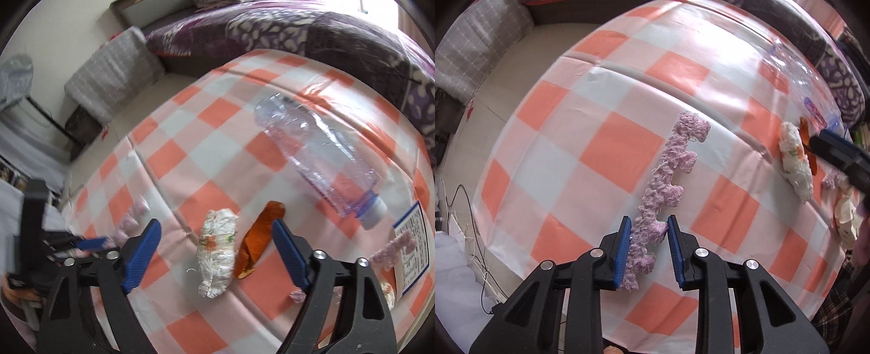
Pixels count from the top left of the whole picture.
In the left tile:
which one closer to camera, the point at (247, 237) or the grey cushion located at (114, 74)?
the point at (247, 237)

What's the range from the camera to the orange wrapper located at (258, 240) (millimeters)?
145 millimeters

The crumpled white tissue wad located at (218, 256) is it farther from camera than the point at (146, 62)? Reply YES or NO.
NO

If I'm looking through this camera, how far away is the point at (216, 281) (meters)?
0.129 meters

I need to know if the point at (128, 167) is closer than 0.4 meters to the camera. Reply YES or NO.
YES

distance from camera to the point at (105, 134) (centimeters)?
97.2 centimeters

